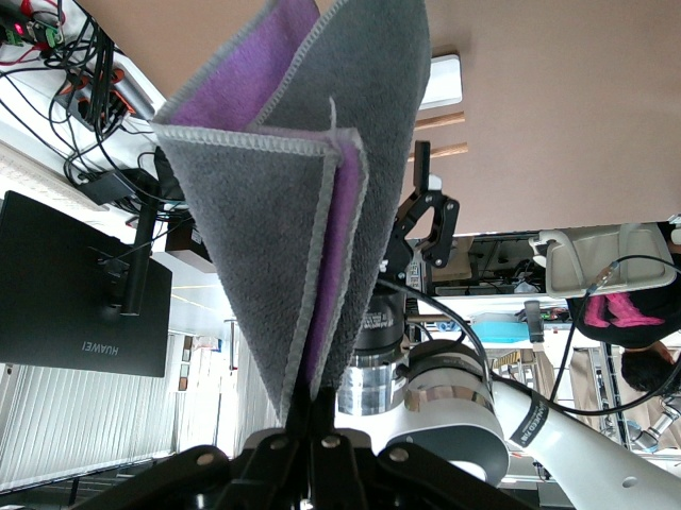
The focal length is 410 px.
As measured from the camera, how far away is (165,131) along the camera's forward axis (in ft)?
0.466

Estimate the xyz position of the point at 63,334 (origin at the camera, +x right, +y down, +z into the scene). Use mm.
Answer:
(-560, 155, 816)

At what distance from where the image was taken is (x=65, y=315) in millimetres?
826

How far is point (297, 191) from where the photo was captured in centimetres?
14.3

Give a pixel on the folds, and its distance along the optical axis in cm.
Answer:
(239, 74), 16.5 cm

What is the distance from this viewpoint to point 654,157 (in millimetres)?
803

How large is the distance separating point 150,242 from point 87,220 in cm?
36.7

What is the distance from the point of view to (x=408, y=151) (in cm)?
18.0

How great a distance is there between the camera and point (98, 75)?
0.616 metres

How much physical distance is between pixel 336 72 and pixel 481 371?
328 millimetres

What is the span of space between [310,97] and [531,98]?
624 millimetres

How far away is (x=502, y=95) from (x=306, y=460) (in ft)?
2.253

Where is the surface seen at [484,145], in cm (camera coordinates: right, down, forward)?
(27.5, -21.7, 79.7)

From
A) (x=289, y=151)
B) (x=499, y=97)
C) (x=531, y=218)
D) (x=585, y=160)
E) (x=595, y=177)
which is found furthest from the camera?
(x=531, y=218)

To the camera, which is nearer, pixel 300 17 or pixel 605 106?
pixel 300 17

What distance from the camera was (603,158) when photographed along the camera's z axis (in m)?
0.816

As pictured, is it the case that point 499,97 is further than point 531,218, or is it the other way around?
point 531,218

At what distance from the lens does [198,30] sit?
55.4cm
